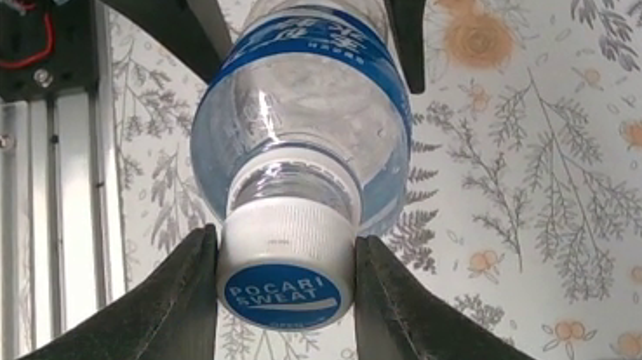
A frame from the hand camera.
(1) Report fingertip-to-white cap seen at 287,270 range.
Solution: Around 1.3 cm to the white cap seen at 287,270.
